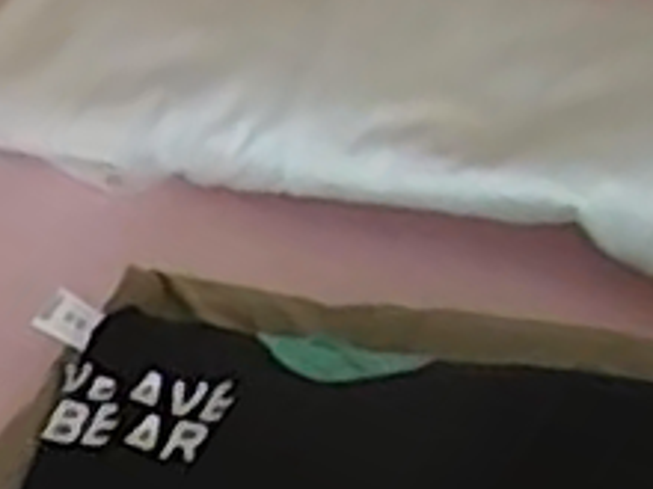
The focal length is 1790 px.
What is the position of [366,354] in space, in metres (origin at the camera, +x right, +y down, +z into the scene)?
(0.011, 0.032, 0.515)

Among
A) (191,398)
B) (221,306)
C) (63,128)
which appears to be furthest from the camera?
(63,128)

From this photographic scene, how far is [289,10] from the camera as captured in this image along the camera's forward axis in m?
0.632

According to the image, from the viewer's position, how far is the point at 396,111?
1.938 feet

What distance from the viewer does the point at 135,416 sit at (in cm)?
48.4

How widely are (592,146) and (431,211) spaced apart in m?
0.055

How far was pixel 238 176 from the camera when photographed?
595 millimetres

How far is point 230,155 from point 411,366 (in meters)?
0.113

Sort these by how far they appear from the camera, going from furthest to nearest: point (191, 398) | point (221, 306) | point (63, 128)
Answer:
1. point (63, 128)
2. point (221, 306)
3. point (191, 398)

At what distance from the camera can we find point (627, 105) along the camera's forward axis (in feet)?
1.960

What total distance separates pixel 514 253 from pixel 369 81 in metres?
0.076

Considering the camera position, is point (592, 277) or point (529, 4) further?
point (529, 4)

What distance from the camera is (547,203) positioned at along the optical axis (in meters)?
0.568

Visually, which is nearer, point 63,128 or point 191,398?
point 191,398

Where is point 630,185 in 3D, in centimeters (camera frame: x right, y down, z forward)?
(9.4, -1.8, 55.9)

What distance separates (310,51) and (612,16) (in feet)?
0.352

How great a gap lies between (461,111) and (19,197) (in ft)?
0.503

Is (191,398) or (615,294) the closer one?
(191,398)

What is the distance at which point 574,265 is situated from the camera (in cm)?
57.8

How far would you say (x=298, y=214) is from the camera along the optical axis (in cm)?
59.7

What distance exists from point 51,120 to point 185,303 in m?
0.109

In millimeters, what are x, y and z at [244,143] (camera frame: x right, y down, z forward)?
(-27, -33, 585)

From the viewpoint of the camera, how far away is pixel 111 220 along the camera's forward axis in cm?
60.6
